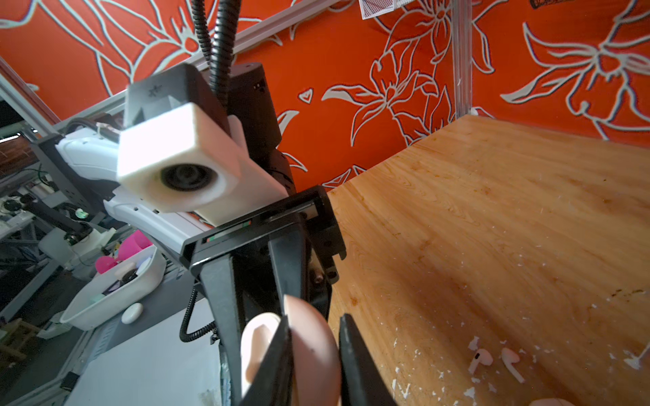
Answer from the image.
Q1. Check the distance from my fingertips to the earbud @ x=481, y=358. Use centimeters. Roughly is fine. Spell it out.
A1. Thirty-one centimetres

